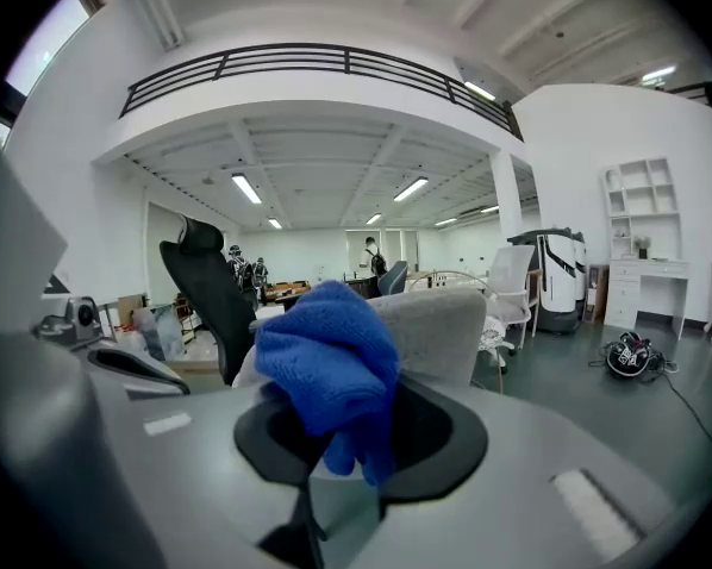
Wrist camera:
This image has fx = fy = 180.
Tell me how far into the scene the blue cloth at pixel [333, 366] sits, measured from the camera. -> Somewhere near 7 centimeters.
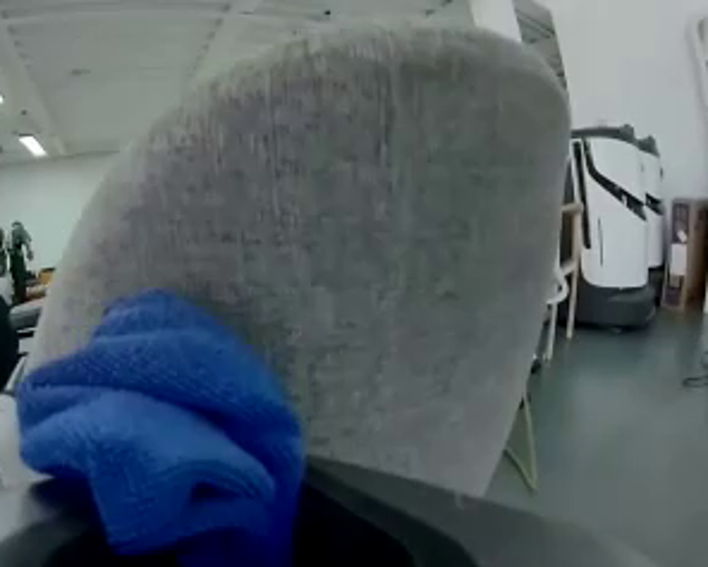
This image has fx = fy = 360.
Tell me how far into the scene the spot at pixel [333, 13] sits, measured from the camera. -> Somewhere near 288 centimeters.
